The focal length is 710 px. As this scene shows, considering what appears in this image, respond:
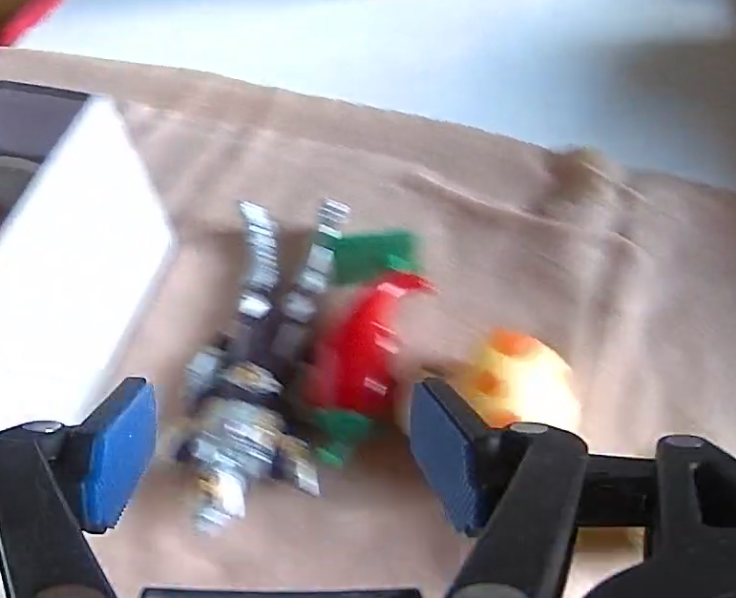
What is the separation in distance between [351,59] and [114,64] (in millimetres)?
177

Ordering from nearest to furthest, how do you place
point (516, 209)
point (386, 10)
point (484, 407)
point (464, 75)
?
point (484, 407)
point (516, 209)
point (464, 75)
point (386, 10)

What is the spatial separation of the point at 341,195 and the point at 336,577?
20.6 cm

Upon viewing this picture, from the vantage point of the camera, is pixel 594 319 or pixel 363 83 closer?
pixel 594 319

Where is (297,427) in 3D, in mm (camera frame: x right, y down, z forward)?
(-31, 59, 320)

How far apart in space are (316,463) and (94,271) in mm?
136

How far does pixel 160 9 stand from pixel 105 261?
0.946 ft

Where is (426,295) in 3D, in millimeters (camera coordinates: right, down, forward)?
(29, -2, 359)

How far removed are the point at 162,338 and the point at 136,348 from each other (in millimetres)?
15

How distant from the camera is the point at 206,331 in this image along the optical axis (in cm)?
35.9

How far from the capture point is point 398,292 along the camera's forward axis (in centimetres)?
33.4

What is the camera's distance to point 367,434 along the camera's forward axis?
1.006 feet

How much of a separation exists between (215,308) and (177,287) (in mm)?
27

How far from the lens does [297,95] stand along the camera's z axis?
17.42 inches

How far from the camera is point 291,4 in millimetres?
500

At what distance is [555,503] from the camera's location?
3.09 inches

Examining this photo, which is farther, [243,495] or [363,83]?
[363,83]

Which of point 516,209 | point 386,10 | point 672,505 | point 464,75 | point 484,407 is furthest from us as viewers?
point 386,10

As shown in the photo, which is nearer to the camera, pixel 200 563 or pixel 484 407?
pixel 484 407

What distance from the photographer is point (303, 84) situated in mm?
450

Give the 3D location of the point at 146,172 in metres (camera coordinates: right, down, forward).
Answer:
(-0.135, -0.077, 0.418)

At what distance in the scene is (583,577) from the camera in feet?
0.91

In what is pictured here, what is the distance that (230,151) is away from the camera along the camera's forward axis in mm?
422
